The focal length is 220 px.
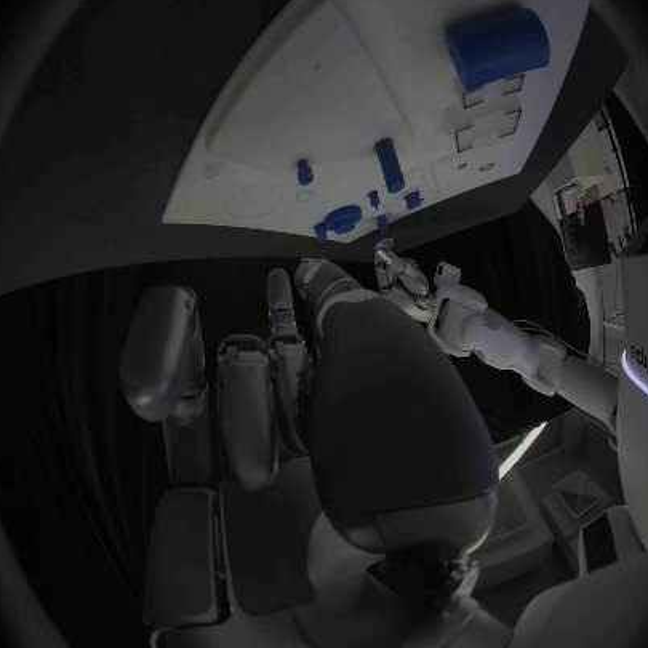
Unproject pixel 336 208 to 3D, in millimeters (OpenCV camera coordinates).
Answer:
(19, -137, 301)

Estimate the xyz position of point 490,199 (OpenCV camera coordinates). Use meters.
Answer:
(0.380, -0.232, 0.371)

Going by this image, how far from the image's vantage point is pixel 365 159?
0.177 metres

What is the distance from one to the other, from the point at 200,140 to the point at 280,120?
61mm

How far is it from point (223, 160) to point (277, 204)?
3.95 inches

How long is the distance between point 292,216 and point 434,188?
0.221 meters

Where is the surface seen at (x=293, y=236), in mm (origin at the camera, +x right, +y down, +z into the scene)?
(-55, -127, 373)

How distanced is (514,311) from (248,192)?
1362 mm

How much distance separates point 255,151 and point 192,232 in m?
0.159

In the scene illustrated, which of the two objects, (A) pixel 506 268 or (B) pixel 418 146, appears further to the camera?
(A) pixel 506 268

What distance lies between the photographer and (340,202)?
0.283 m

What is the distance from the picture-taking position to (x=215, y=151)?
11.6 centimetres

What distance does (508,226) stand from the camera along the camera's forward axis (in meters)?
0.884

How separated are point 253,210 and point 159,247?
0.456 feet

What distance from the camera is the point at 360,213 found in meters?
0.311

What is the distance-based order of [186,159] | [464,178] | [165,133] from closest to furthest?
1. [165,133]
2. [186,159]
3. [464,178]

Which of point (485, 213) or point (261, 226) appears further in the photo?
point (485, 213)

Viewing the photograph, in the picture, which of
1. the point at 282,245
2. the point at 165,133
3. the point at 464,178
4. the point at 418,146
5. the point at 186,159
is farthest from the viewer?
the point at 282,245

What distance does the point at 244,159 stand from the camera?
0.448 feet

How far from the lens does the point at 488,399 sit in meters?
0.921

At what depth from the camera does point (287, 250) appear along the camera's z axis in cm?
43.8

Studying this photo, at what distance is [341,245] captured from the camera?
520 mm
